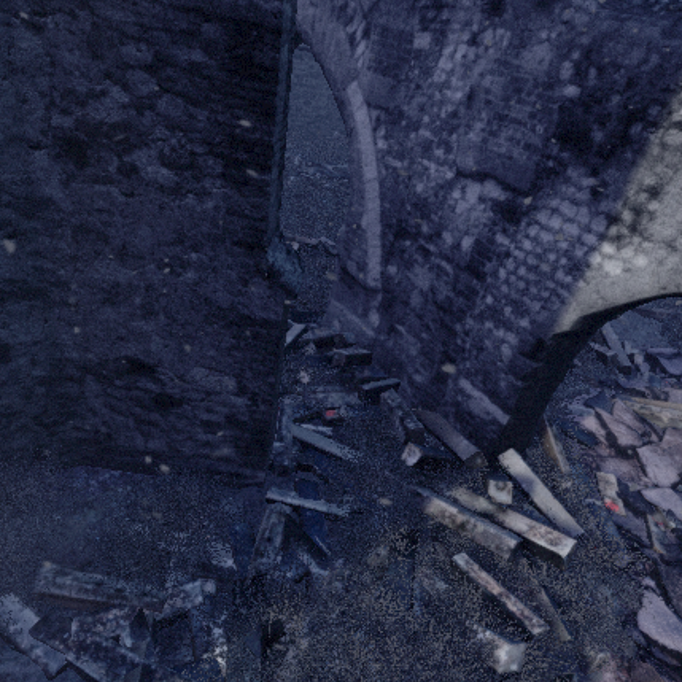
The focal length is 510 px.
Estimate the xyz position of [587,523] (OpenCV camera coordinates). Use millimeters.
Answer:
(2516, 1878, 4912)

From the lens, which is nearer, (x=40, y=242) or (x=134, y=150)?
(x=134, y=150)

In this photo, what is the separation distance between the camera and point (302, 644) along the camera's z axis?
332cm

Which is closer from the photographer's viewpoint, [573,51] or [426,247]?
[573,51]

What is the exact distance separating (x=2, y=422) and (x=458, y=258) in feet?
14.4

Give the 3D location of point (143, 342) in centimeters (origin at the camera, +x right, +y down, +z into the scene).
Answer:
(-154, 4, 408)

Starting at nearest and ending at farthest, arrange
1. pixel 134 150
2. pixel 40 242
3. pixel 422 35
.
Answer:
pixel 134 150, pixel 40 242, pixel 422 35

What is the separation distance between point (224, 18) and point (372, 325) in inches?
163

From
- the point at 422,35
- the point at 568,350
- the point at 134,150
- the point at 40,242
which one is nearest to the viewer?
the point at 134,150

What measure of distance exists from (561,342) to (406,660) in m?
3.07

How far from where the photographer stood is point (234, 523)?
430cm

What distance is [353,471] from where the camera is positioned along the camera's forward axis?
518 centimetres

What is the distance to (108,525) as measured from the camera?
3.81m

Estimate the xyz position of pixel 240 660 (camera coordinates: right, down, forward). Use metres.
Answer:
(-0.69, 2.20, 3.27)

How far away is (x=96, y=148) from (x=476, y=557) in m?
4.33

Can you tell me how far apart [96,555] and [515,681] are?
10.7ft

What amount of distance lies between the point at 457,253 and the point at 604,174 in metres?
1.60

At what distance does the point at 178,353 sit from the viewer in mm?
4133

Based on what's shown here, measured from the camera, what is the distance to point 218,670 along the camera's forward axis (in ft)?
10.8

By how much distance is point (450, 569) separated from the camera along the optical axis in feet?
13.9

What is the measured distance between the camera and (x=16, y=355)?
13.0ft

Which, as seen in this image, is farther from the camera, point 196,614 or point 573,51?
point 573,51

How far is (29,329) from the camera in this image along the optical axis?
3928mm
